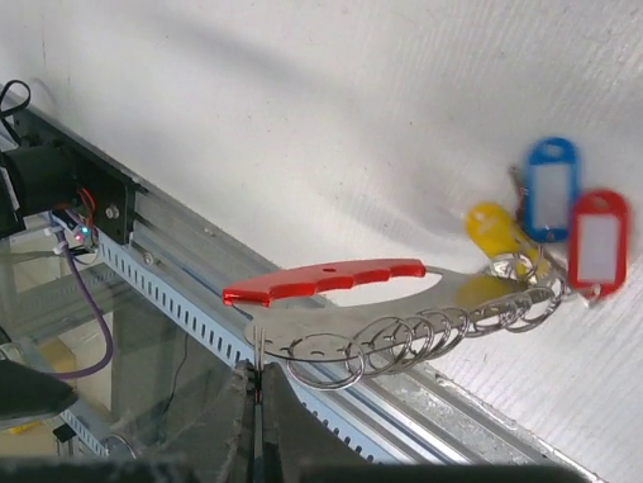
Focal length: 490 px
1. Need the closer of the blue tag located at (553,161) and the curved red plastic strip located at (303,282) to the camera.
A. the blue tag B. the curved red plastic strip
B
